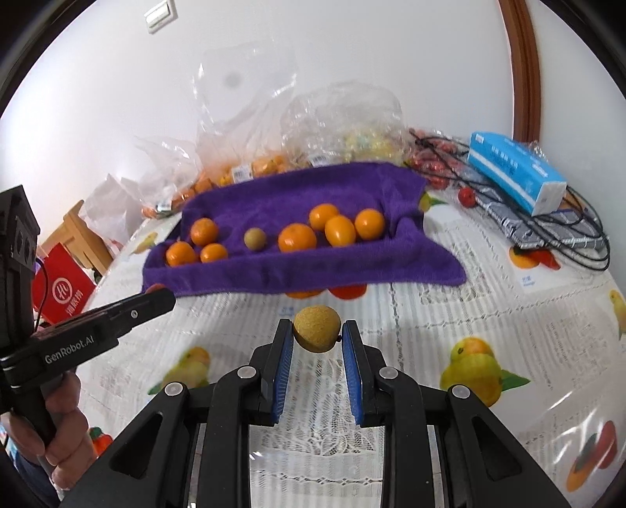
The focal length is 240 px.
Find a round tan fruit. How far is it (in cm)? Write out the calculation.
Position in the image: (316, 327)
Endpoints: (316, 305), (316, 353)
Size in the image = 353 − 305 = 48 px
Actual size ≈ 2.3 cm
Distance = focal length × actual size ÷ size in the image = 240 × 2.3 ÷ 48 = 11.5 cm
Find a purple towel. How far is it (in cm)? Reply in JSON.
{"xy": [305, 273], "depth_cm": 22.5}
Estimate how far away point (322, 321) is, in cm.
10.9
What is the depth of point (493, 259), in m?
0.206
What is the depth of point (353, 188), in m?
0.352
